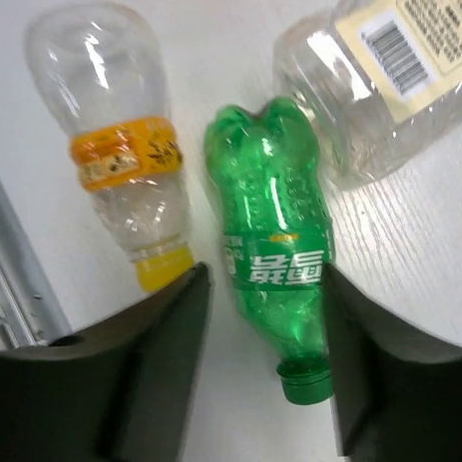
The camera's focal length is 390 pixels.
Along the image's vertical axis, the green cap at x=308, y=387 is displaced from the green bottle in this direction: down.
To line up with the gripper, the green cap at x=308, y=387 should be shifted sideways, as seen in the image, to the left.
